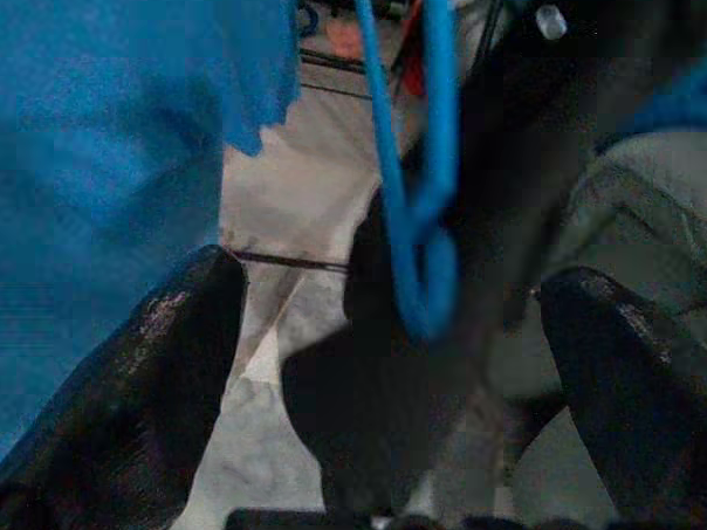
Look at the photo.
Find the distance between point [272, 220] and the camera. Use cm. 101.4 cm
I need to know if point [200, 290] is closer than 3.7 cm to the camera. No
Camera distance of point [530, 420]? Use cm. 85.9 cm
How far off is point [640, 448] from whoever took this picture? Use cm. 7.2 cm
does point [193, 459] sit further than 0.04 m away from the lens Yes
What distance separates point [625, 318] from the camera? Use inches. 3.0 in
